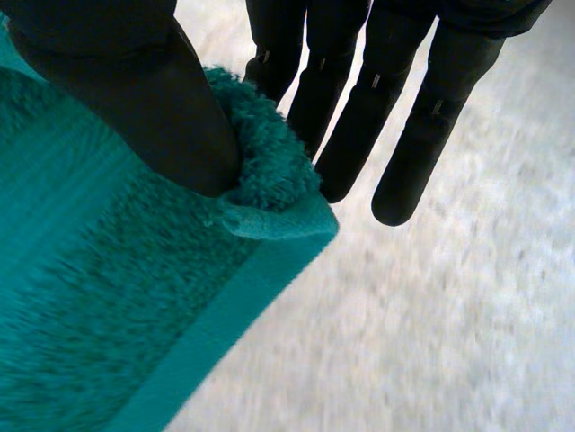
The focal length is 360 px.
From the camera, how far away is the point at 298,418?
493 mm

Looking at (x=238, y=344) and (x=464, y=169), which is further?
(x=464, y=169)

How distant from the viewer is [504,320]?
0.599 metres

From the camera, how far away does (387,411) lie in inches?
20.35

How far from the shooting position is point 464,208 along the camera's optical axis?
659mm

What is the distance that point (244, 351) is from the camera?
1.643 ft

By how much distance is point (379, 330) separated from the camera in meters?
0.551

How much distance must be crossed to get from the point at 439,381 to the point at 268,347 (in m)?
0.275

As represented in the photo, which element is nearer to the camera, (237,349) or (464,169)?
(237,349)

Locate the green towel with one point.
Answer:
(136, 298)

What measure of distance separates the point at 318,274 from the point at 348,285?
0.168ft

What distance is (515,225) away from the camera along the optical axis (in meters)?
0.667

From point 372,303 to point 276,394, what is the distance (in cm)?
20.0

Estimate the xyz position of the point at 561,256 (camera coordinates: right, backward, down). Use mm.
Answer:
(524, -661, 83)

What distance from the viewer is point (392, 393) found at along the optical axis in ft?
1.725

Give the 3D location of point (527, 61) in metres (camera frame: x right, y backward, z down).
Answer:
(0.565, -0.813, -0.351)

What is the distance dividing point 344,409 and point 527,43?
905mm
